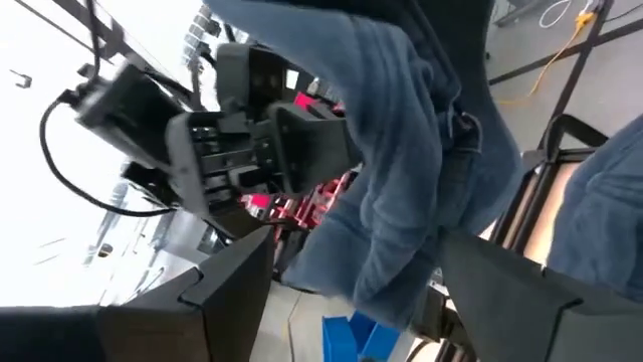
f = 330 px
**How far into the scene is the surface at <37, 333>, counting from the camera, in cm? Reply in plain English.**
The camera sees the surface at <37, 333> at a depth of 3.6 cm.

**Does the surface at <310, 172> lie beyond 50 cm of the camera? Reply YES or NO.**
NO

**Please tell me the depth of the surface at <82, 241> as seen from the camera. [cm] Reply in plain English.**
The depth of the surface at <82, 241> is 380.6 cm.

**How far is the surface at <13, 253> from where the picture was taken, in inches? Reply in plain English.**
Measured from the camera, the surface at <13, 253> is 114.5 in away.

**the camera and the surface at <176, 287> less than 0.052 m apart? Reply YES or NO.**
NO

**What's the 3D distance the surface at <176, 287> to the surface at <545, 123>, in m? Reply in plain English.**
Measured point to point, the surface at <176, 287> and the surface at <545, 123> are 2.288 m apart.

